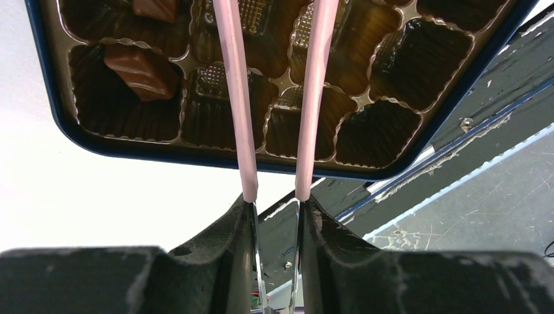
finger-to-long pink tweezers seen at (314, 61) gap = 0.079 metres
